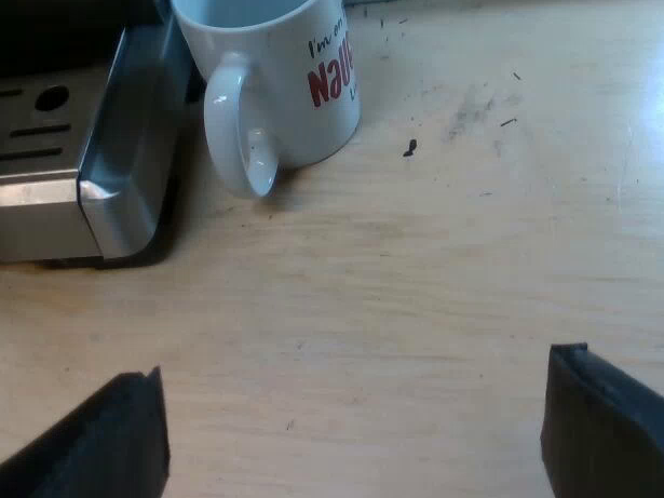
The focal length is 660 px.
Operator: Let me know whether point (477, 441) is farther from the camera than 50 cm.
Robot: no
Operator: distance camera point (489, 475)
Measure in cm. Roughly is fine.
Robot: 26 cm
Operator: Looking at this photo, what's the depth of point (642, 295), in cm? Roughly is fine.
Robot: 29 cm
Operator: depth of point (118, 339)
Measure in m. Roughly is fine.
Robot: 0.33 m
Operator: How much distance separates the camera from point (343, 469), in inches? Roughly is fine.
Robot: 11 in
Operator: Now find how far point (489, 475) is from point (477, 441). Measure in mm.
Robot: 14 mm
